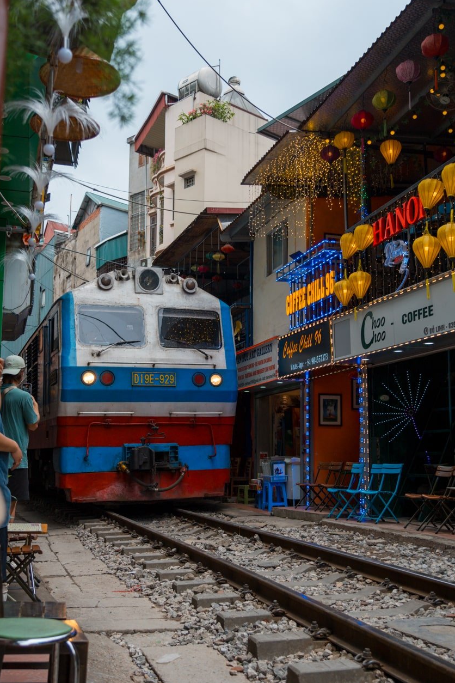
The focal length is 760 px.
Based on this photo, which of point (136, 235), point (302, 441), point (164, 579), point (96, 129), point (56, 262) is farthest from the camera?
point (56, 262)

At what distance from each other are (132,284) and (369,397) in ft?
14.8

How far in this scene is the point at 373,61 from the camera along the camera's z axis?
1202 cm

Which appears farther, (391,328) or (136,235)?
(136,235)

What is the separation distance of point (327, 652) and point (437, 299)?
6.30 metres

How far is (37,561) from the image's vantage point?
8.43m

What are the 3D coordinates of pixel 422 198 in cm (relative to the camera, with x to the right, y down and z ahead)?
(267, -195, 1040)

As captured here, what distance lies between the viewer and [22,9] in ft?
8.24

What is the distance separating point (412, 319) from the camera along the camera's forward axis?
10630mm

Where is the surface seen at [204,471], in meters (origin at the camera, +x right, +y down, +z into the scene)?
(-0.36, 2.09, 12.18)

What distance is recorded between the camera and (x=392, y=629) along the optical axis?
205 inches

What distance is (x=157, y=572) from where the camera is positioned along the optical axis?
293 inches

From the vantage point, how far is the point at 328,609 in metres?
5.12

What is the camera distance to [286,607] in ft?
18.8

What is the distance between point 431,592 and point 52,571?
387 cm

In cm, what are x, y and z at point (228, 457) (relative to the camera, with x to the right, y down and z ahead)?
(1, 191, 1243)

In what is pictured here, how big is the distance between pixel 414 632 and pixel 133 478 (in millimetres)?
6995

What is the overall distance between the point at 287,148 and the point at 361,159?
1.76 meters

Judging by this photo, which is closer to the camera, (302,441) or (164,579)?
(164,579)

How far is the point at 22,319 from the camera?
1655cm

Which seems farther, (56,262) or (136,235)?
(56,262)

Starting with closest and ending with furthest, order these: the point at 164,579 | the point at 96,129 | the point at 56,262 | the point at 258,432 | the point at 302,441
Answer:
the point at 96,129 < the point at 164,579 < the point at 302,441 < the point at 258,432 < the point at 56,262

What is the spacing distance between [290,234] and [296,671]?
1393 centimetres
